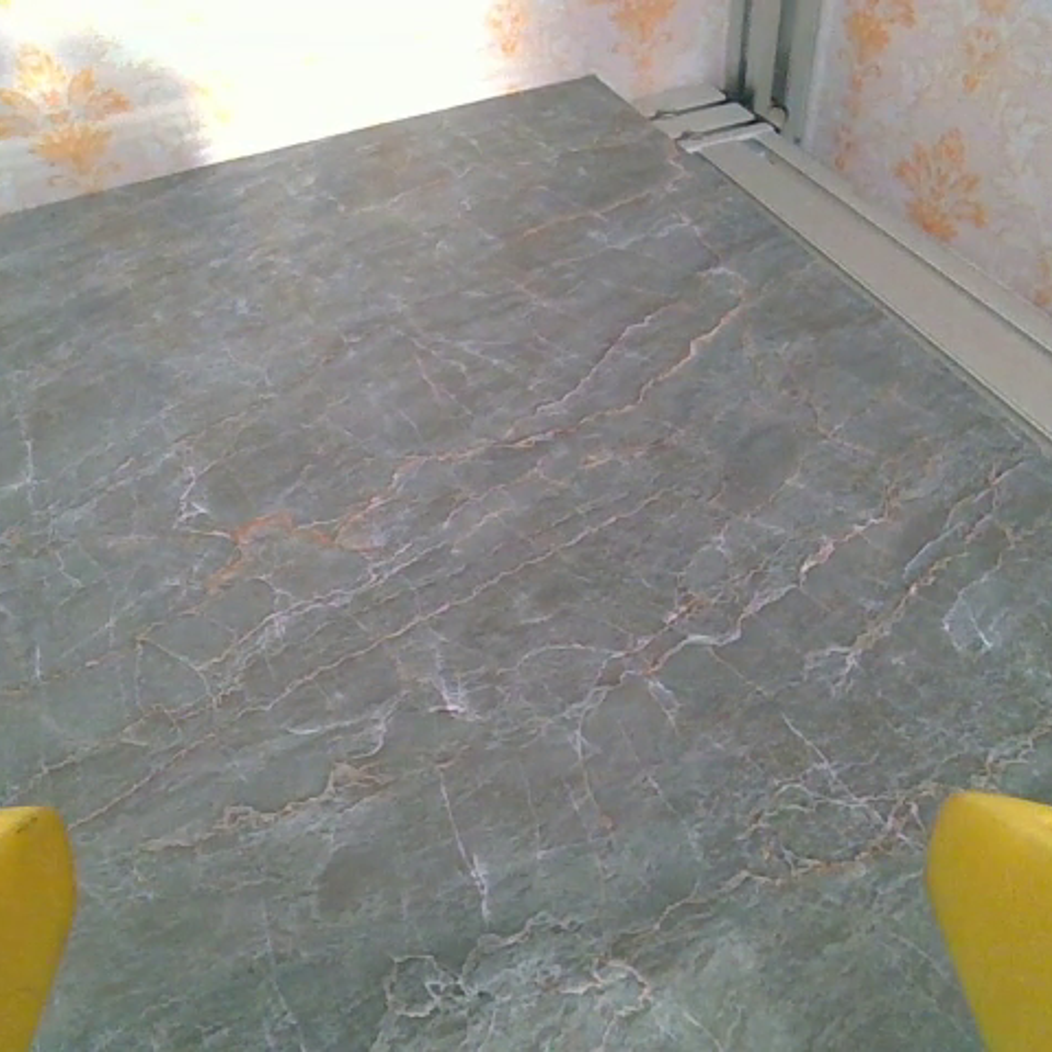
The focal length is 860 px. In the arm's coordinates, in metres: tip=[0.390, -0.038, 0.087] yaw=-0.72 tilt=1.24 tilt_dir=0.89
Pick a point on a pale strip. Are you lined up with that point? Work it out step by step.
Pale strip: pixel (967, 327)
Going straight down, the gripper lands at: (548, 1027)
Offset right in the image: about 0.154 m
Offset up in the image: about 0.213 m
Image right, in the arm's axes = (cos(yaw), sin(yaw)) = (cos(-0.72), sin(-0.72)) = (0.752, -0.659)
Image up, in the arm's axes = (-sin(yaw), cos(yaw)) = (0.659, 0.752)
Move = offset right * image right + offset up * image up = 0.154 * (0.752, -0.659) + 0.213 * (0.659, 0.752) = (0.256, 0.059) m
Goal = tip + move = (0.390, -0.038) + (0.256, 0.059) = (0.646, 0.021) m
Length of the move = sqrt(0.256^2 + 0.059^2) = 0.263 m
Lined up (within 0.02 m)? 0.263 >= 0.02, so no
